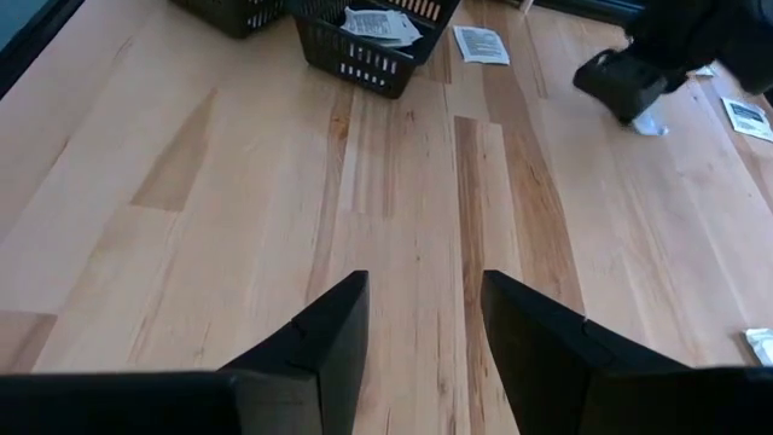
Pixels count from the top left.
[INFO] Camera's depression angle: 57 degrees
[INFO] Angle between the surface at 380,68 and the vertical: 5 degrees
